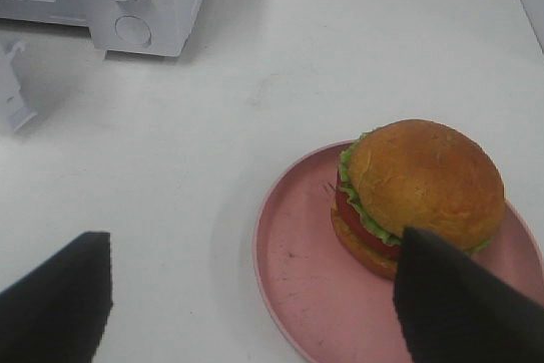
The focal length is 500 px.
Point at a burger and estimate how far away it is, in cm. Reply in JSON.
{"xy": [420, 180], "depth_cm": 32.5}
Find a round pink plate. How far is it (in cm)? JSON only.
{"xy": [301, 292], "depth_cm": 37.3}
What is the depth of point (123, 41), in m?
0.519
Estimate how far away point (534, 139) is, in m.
0.487
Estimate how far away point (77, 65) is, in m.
0.538
